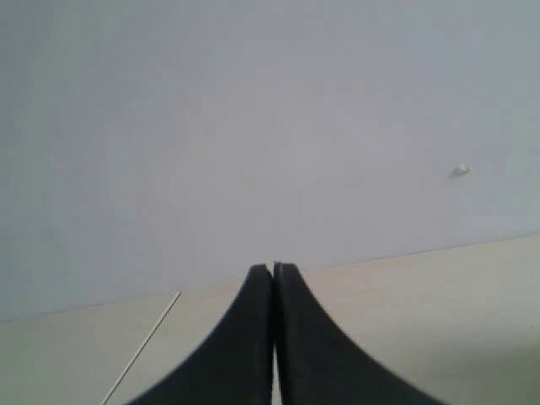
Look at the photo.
Query: How much is the distance from the spot at pixel (x=56, y=362) to the spot at pixel (x=55, y=326) (millimetres)? Number only.
Result: 148
Query: How much is the distance from the spot at pixel (x=381, y=246) to the spot at pixel (x=479, y=368) (millimetres)? Number only.
Result: 269
Query: How much is the distance from the spot at pixel (x=477, y=388) to the spot at pixel (x=280, y=156) (millimetres)? Number only.
Result: 383
Query: Please identify which of the spot at pixel (x=381, y=246) and the spot at pixel (x=479, y=368) is nearest the camera.
Result: spot at pixel (x=479, y=368)
Query: Which object lies further away from the lens, the spot at pixel (x=477, y=388) or the spot at pixel (x=55, y=326)?
Result: spot at pixel (x=55, y=326)
